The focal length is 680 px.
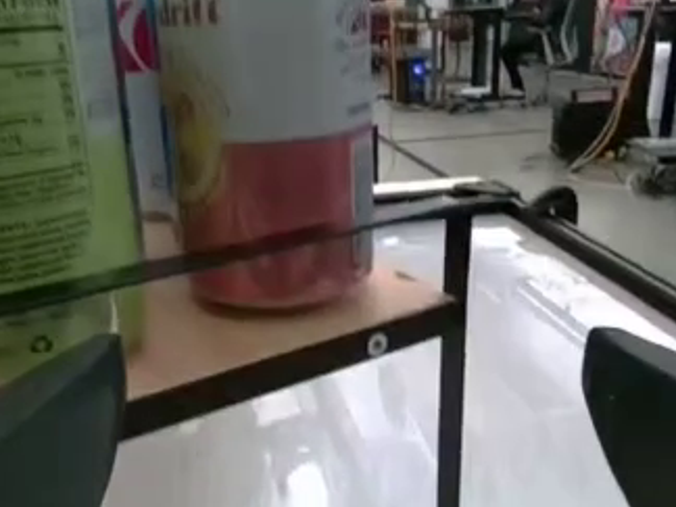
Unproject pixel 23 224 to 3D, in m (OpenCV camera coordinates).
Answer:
(-0.075, -0.007, 0.156)

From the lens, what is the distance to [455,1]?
548.9cm

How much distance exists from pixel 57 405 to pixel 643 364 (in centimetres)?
7.8

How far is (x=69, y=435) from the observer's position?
0.080 meters

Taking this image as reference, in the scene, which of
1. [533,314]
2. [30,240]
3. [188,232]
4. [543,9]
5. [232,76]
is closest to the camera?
[30,240]

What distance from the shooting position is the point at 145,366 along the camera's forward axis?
7.30 inches

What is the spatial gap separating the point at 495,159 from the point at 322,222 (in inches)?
176.44

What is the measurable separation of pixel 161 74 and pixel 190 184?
34 mm

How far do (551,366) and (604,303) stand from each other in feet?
0.404

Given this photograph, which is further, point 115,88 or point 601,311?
point 601,311

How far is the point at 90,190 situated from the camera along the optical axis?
166mm

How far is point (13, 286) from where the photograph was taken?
0.158 metres

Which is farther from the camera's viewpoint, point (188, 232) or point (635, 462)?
point (188, 232)

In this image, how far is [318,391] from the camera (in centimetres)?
44.7

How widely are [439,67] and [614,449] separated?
5.902 meters

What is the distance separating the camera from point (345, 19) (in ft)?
0.629

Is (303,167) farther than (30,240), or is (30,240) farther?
(303,167)

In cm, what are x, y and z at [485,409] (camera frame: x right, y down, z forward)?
(9.0, 9.7, 42.5)

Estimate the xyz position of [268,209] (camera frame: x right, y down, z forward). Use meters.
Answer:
(-0.021, -0.013, 0.197)

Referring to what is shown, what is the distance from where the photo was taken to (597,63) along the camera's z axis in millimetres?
5111

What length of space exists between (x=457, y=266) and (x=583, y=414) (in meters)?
0.240

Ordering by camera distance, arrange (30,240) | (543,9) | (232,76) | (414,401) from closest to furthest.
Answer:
(30,240)
(232,76)
(414,401)
(543,9)

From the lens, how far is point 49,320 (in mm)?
164
